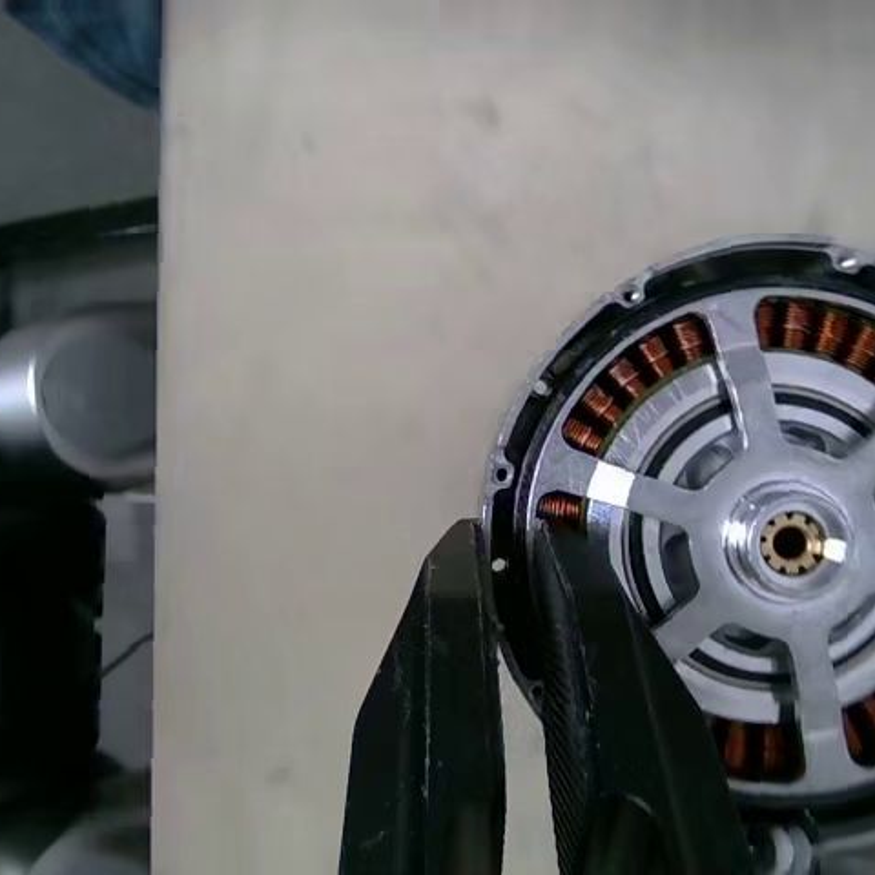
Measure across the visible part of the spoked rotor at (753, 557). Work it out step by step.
True size ≈ 7.4 cm
Edge pixels: (753, 241), (753, 810)
Apparent size = 810 − 241 = 569 px
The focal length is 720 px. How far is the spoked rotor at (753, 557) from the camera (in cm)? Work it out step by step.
Depth = focal length × true size / apparent size = 720 × 7.4 / 569 = 9.4 cm
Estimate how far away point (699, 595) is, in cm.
9.3
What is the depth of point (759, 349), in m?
0.10
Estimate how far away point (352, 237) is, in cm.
17.4
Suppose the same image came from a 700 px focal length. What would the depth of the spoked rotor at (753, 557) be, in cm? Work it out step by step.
Depth = focal length × true size / apparent size = 700 × 7.4 / 569 = 9.1 cm
